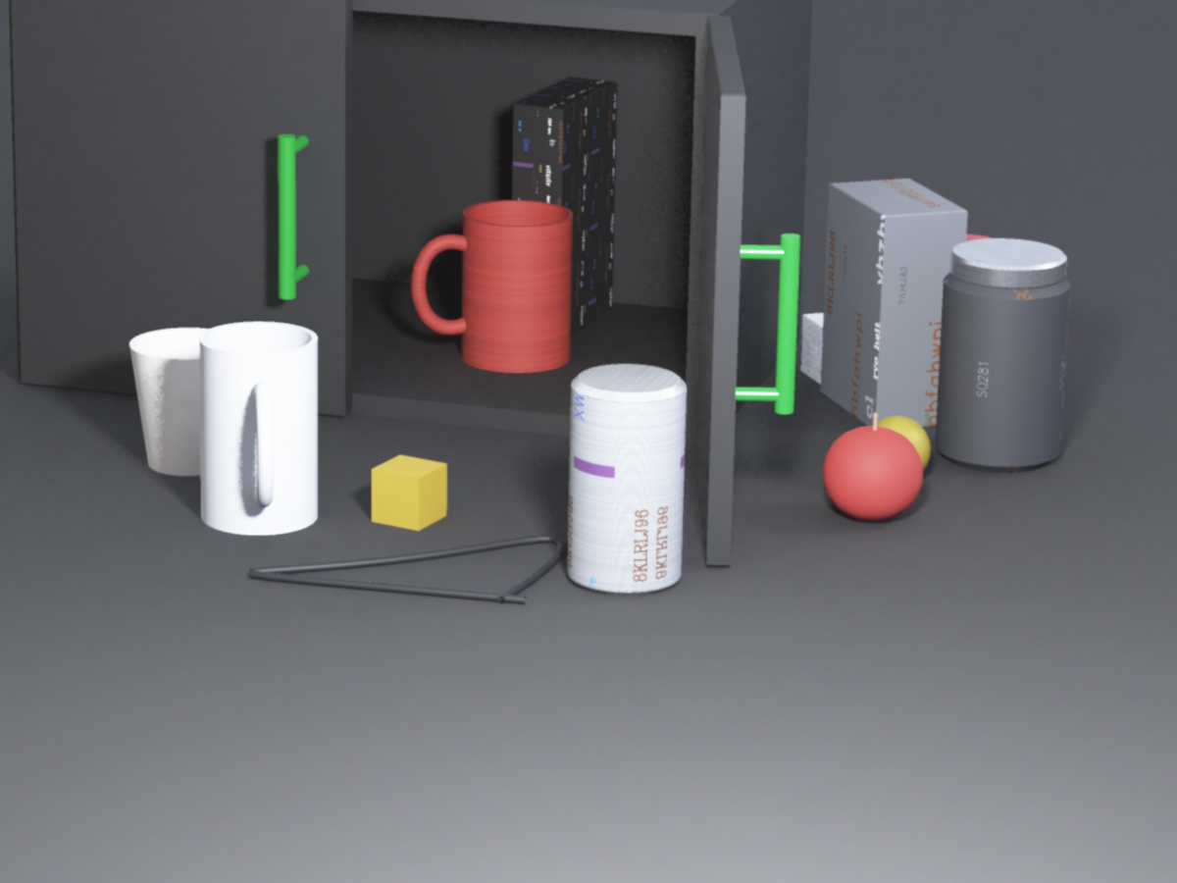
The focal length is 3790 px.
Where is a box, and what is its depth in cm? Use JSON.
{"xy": [886, 296], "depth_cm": 246.1}
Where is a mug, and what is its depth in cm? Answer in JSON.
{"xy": [507, 285], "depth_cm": 253.4}
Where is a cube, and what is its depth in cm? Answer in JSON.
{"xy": [409, 493], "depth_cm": 227.5}
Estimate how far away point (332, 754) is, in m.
1.939
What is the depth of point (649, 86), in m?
2.673
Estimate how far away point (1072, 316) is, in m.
2.769
